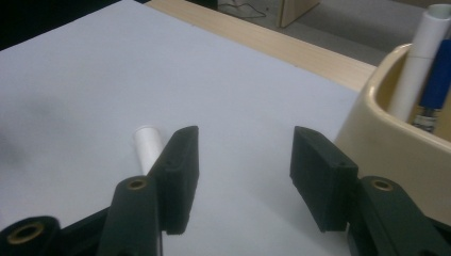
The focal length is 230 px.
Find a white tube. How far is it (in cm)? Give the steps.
Position in the image: (426, 48)
Edge pixels: (408, 55), (430, 64)
Span in pixels = sqrt((430 - 408)^2 + (64 - 55)^2) = 24 px
Physical span: about 1.3 cm
Distance = focal length * physical span / span in pixels = 230 * 1.3 / 24 = 12.5 cm
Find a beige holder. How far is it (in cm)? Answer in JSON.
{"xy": [383, 144], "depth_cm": 11.2}
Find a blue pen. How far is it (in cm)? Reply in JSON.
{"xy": [438, 75], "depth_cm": 13.4}
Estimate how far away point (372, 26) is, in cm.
173.2
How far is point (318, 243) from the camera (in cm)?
17.6
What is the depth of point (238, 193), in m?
0.204
